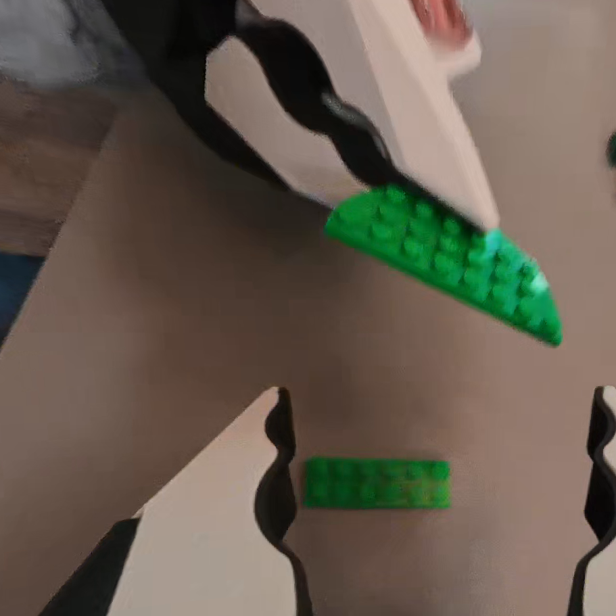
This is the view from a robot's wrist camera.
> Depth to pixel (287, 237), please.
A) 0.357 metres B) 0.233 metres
B
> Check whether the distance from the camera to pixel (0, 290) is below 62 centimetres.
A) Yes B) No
A
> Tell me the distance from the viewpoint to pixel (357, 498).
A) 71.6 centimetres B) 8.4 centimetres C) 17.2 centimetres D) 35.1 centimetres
C
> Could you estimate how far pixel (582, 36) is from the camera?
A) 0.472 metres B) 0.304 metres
B
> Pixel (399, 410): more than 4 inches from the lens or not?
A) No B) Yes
B
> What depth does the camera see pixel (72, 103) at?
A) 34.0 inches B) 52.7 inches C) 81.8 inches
B
